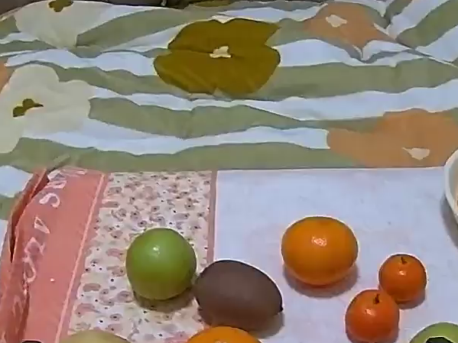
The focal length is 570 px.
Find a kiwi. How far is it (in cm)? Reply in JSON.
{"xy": [235, 293], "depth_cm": 40.0}
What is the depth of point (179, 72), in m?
1.117
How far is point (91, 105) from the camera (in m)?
1.015
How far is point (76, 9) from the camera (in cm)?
134.1
